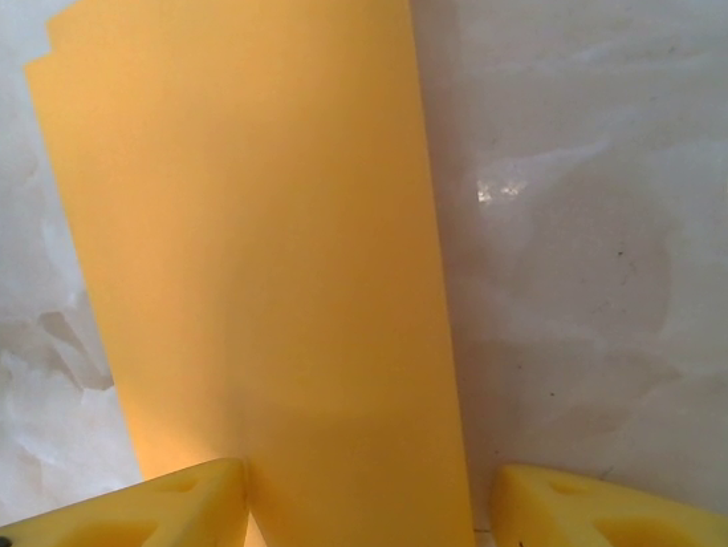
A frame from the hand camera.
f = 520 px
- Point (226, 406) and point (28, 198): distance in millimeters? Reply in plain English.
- My estimate is 66 millimeters.
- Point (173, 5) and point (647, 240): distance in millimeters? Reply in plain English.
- My estimate is 89 millimeters.
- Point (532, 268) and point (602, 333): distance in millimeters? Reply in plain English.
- My estimate is 14 millimeters.
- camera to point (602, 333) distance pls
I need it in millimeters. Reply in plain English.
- Roughly 78 millimeters from the viewpoint.
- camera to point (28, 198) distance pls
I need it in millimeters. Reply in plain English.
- Looks like 120 millimeters.
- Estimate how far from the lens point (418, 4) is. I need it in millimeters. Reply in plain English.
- 78 millimeters from the camera.
